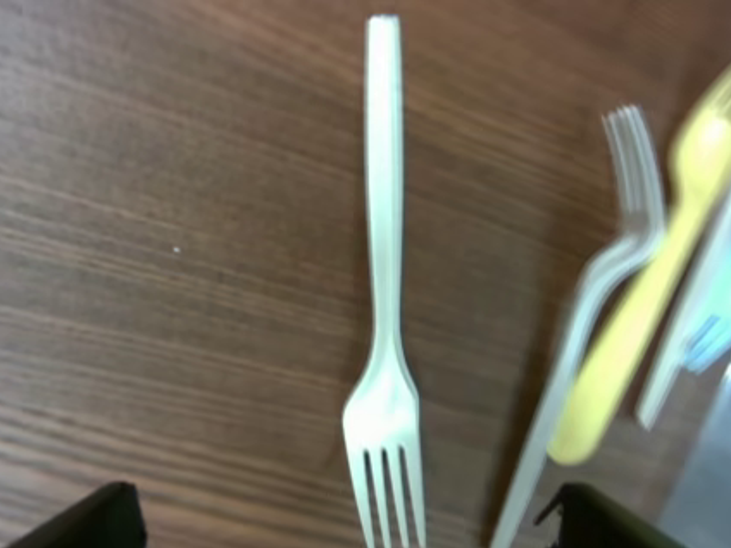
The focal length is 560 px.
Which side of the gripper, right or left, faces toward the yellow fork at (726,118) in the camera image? Right.
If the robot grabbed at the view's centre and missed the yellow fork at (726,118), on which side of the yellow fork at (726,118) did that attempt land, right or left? Left.
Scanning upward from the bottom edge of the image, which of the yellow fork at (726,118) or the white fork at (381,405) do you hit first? The white fork.
